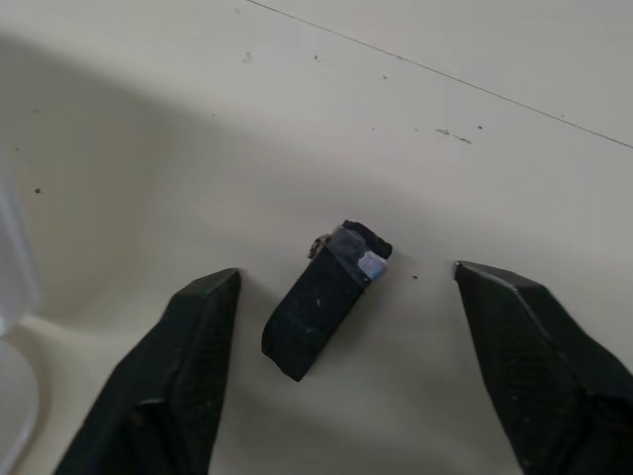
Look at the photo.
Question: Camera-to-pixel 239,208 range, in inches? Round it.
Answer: 4

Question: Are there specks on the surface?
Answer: Yes, a few small dark specks are scattered on it.

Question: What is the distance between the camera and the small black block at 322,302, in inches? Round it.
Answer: 4

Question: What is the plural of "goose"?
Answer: Geese

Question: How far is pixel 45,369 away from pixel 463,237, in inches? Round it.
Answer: 5

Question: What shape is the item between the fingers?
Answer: It is roughly rectangular and elongated.

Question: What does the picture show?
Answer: A small dark piece lies on a pale, speckled surface between two black gripper fingers.

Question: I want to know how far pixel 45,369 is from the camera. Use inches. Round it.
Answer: 4

